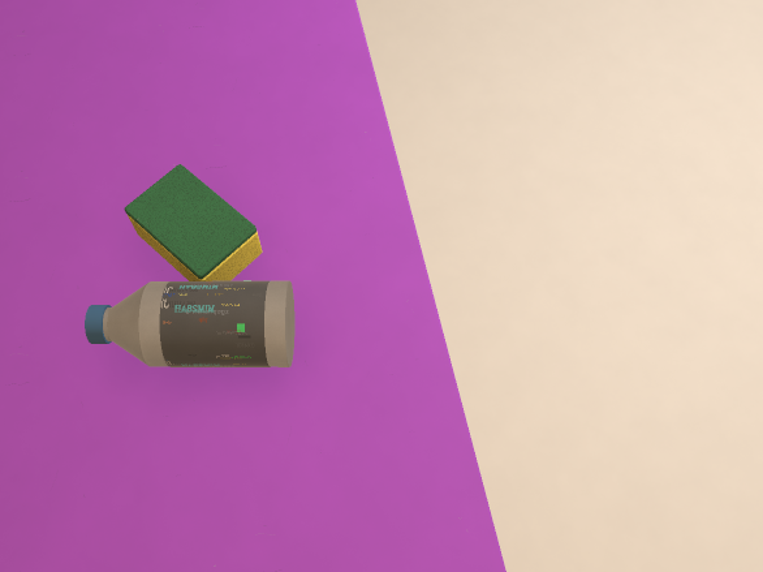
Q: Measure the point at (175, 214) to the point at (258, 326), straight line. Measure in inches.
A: Around 5.4 inches.
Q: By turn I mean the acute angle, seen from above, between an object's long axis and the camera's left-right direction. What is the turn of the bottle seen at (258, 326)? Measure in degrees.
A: Around 0 degrees.
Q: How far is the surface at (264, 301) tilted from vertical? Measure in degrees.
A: Around 85 degrees.
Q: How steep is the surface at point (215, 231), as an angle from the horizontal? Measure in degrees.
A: Around 0 degrees.
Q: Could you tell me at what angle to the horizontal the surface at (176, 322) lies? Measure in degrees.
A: Around 23 degrees.
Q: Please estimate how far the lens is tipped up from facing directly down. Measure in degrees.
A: Around 28 degrees.
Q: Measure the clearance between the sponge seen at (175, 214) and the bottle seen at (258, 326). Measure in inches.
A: Around 0.2 inches.
